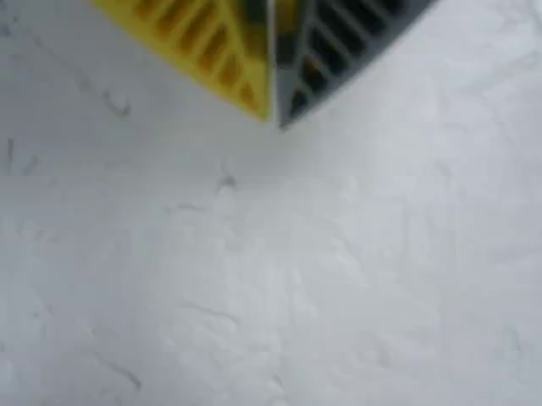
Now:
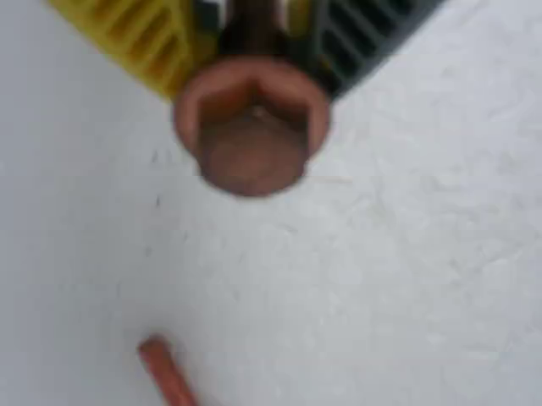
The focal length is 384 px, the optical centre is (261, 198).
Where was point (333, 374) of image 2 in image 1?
[386, 381]
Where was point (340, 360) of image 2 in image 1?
[400, 362]
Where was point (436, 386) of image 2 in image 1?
out of view
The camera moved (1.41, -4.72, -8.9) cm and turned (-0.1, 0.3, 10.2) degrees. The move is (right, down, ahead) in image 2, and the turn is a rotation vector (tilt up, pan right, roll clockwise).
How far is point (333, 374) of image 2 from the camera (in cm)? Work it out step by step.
Match in image 1: (386, 381)
Lens distortion: small
Without the rotation = (386, 381) rotated by (0.1, -0.3, -10.2) degrees = (414, 355)
Parallax in x = 414 - 333 = 81 px
Pixels from centre = 414 - 261 = 153 px
Depth = (focal length * move right - pixels from centre * move ahead) / parallax = (384 * 1.41 - 153 * (-8.9)) / 81 = (541.44 - (-1361.7)) / 81 = 1903.14 / 81 = 23.5 cm
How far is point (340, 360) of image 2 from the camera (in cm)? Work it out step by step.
Match in image 1: (400, 362)
Lens distortion: small
Without the rotation = (400, 362) rotated by (0.1, -0.3, -10.2) degrees = (424, 334)
Parallax in x = 424 - 340 = 84 px
Pixels from centre = 424 - 261 = 163 px
Depth = (focal length * move right - pixels from centre * move ahead) / parallax = (384 * 1.41 - 163 * (-8.9)) / 84 = (541.44 - (-1450.7)) / 84 = 1992.14 / 84 = 23.7 cm
